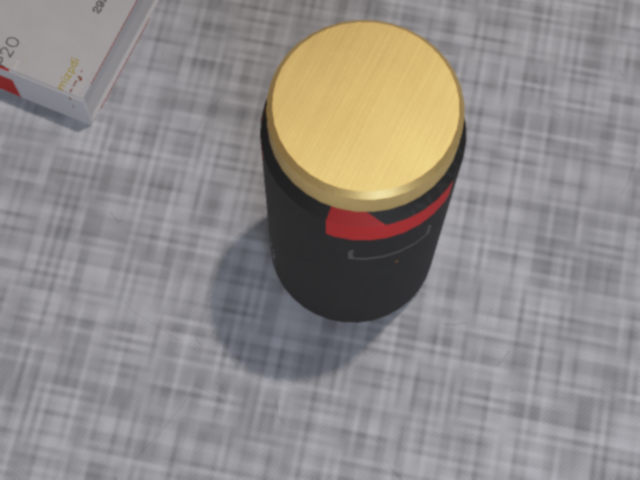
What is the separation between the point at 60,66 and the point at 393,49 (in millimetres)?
190

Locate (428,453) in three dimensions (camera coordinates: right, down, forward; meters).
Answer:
(0.045, 0.089, 0.506)

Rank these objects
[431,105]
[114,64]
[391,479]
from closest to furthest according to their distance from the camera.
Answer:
1. [431,105]
2. [391,479]
3. [114,64]

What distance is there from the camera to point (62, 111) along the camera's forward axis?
0.553 meters

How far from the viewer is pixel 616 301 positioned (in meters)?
0.529

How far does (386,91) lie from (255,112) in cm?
16.5

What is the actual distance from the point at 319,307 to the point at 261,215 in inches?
2.27

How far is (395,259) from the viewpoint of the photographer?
44.6 centimetres

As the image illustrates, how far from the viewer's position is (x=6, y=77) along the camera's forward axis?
543mm

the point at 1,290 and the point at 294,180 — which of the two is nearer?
the point at 294,180

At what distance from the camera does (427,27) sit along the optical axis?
0.573 m

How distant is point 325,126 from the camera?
396 mm

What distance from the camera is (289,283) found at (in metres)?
0.506

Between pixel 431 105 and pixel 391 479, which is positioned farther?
pixel 391 479

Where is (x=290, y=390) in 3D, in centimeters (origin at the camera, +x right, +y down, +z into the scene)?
(-1.2, 6.4, 51.4)

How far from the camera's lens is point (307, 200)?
40.7cm

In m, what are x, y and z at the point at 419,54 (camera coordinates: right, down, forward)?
(0.033, -0.062, 0.405)

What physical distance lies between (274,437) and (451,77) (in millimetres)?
183

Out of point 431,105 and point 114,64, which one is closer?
point 431,105

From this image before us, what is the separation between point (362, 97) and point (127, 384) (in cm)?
18.4

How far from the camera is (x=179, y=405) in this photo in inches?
20.15

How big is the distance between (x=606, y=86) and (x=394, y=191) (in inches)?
8.35

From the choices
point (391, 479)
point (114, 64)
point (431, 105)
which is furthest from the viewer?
point (114, 64)
